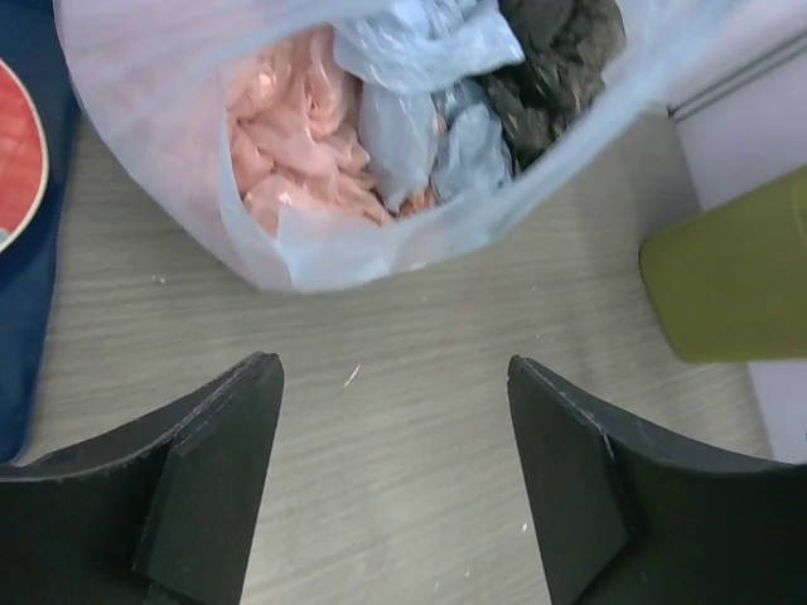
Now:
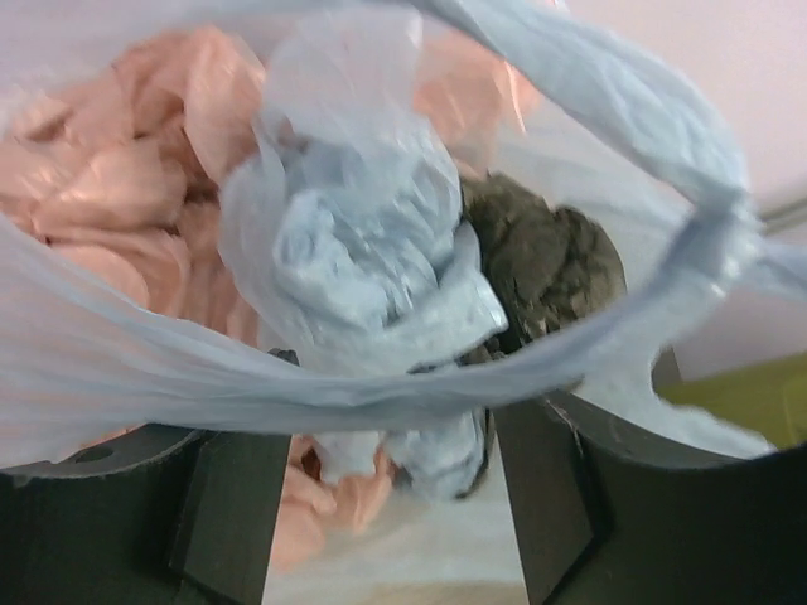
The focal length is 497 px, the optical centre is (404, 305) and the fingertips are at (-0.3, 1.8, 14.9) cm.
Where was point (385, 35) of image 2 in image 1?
out of view
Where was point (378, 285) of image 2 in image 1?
[422, 6]
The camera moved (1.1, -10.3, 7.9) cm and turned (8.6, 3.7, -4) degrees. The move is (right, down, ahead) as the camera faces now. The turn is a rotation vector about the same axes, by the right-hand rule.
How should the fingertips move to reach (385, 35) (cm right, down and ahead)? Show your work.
Match in image 1: out of view, so can't triangulate
Depth by eye ≈ 18.3 cm
Right of the camera = (x − centre x) × depth ÷ focal length = (385 − 404) × 18.3 ÷ 497 = -0.7 cm
Down from the camera = (y − centre y) × depth ÷ focal length = (35 − 305) × 18.3 ÷ 497 = -9.9 cm
Offset = (right, down, depth) − fingertips = (-0.7, -9.9, 18.3) − (-0.3, 1.8, 14.9) = (-0.4, -11.7, 3.4) cm
Between the fingers? no
